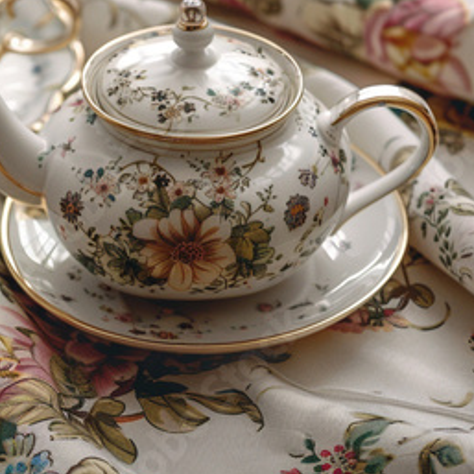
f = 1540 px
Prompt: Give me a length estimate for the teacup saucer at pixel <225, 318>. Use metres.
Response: Lengthwise, the teacup saucer at pixel <225, 318> comes in at around 0.142 metres.

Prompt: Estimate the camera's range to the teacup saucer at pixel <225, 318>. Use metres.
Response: The z-distance from the camera to the teacup saucer at pixel <225, 318> is 0.588 metres.

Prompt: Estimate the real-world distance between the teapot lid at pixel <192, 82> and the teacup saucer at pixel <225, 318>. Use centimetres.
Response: Between the teapot lid at pixel <192, 82> and the teacup saucer at pixel <225, 318>, the distance is 9.3 centimetres.

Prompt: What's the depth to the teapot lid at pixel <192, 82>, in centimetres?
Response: Seen from the camera, the teapot lid at pixel <192, 82> lies at a depth of 56.3 centimetres.

